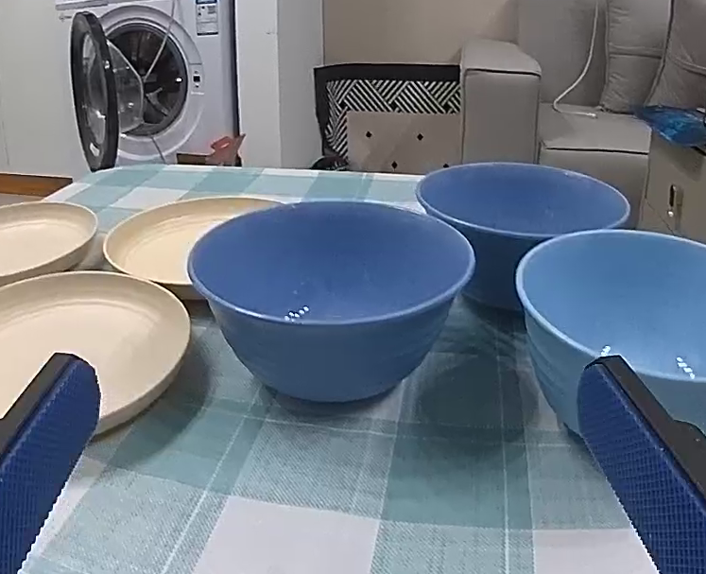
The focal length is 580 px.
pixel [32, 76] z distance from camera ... 70in.
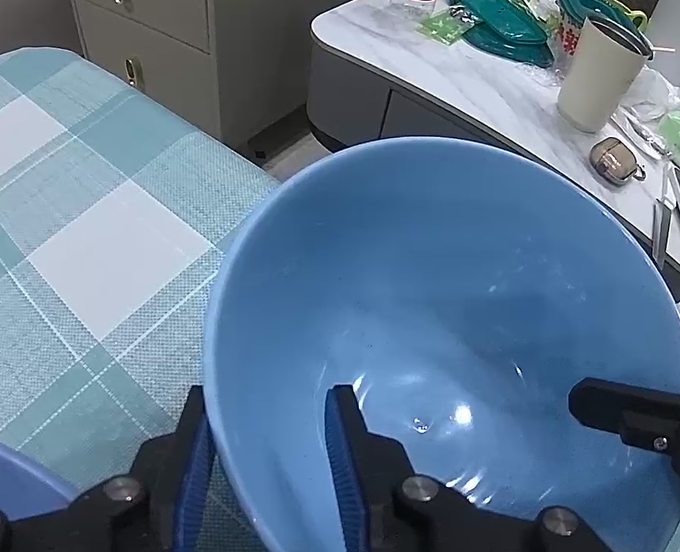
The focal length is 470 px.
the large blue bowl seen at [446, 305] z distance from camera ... 8in.
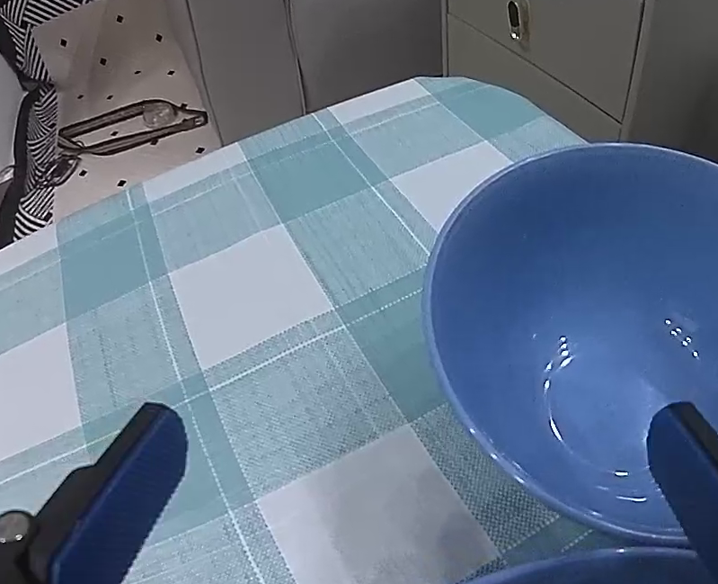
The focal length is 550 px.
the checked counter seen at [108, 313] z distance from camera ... 12in.
